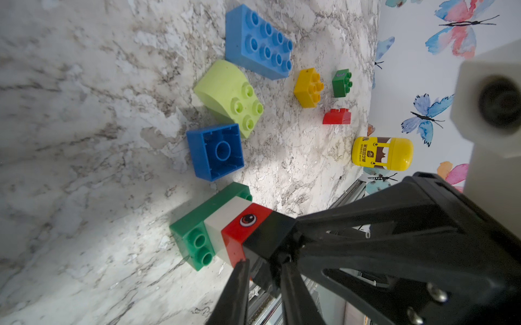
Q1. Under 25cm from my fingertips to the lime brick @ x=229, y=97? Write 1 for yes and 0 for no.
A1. 1

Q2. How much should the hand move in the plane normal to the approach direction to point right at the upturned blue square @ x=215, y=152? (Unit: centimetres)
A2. 3.2 to the left, then 3.9 up

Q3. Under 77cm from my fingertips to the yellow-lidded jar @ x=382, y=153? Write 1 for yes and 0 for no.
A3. 1

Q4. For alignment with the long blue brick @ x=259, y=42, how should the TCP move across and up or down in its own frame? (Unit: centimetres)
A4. 0.3 to the left, then 10.5 up

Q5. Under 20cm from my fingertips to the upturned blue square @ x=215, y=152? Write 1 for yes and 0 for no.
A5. 1

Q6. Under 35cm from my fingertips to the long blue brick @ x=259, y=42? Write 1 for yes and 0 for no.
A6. 1

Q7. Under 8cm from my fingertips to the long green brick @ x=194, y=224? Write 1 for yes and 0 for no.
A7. 1

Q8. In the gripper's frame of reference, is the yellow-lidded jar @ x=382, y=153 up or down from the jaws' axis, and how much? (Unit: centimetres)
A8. 8.1 down

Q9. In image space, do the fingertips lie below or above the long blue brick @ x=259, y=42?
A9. below

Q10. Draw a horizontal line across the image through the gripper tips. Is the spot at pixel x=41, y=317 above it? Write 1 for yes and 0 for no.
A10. 0

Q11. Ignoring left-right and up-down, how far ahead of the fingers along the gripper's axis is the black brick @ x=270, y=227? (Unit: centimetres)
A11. 2.1

